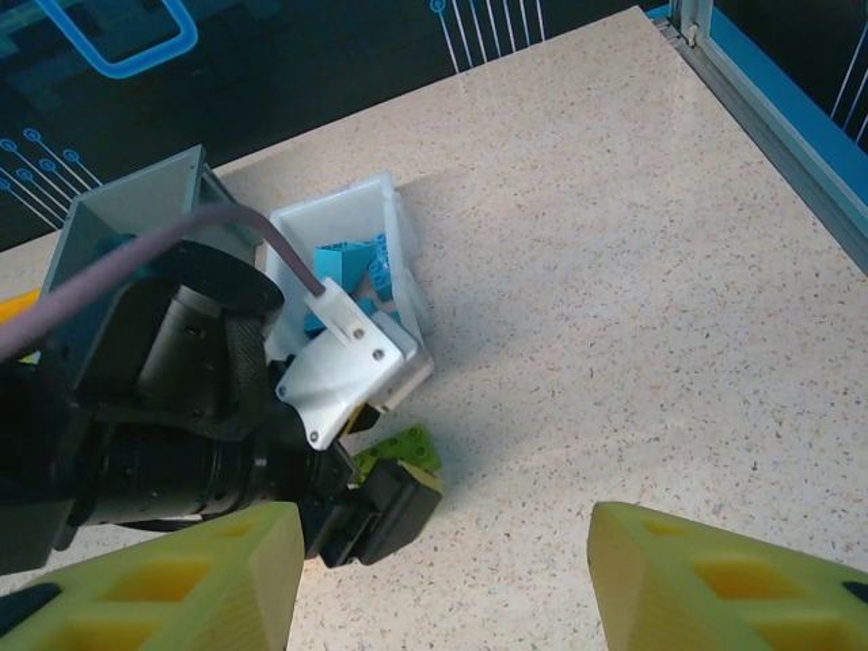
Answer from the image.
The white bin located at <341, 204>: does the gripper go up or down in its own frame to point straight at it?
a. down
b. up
a

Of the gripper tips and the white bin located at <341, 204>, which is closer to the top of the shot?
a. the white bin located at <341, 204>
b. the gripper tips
a

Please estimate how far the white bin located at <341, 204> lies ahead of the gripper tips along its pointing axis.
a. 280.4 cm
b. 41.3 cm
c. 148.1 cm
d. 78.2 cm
b

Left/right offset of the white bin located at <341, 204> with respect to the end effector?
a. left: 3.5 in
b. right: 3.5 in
a

